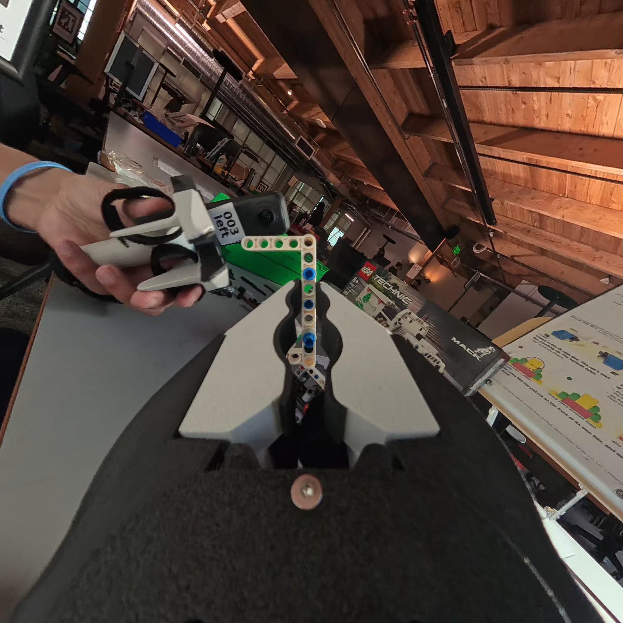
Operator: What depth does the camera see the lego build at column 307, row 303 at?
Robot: Approximately 13.9cm.
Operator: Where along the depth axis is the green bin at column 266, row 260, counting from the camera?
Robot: It's about 61.6cm away.
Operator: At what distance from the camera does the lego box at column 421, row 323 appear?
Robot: The depth is 50.8cm.
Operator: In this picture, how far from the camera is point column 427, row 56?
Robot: 272.0cm, roughly.
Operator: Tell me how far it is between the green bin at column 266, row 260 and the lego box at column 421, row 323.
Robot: Around 36.7cm.
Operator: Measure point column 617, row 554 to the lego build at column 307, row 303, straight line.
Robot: Estimated: 462.5cm.
